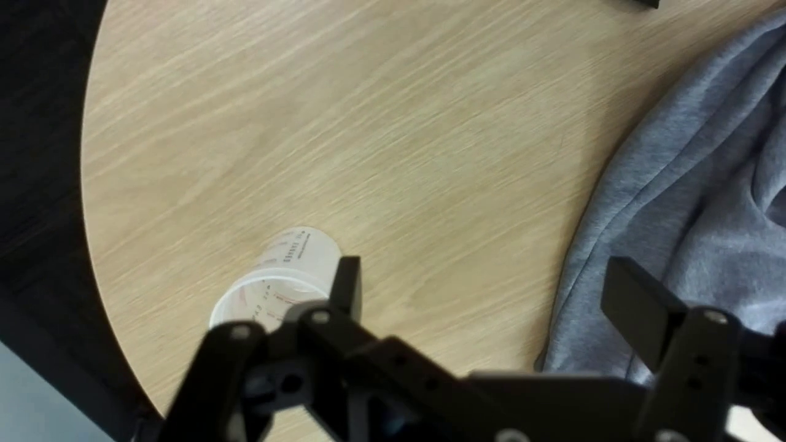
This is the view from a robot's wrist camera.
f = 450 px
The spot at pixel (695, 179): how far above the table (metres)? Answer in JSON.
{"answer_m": 0.017}
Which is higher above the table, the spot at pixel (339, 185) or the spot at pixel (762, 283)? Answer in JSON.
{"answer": "spot at pixel (762, 283)"}
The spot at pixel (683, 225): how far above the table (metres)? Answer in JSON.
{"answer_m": 0.019}
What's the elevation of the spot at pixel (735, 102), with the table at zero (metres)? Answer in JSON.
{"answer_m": 0.040}
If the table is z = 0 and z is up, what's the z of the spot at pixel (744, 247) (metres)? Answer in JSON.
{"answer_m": 0.057}
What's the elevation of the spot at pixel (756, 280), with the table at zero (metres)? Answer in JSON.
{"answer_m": 0.062}
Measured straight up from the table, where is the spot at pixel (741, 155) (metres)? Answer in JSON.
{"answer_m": 0.031}
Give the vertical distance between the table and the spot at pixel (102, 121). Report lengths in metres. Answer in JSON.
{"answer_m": 0.000}
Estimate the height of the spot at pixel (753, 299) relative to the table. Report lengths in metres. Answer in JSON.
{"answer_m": 0.064}
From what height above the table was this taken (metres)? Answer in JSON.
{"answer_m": 0.362}
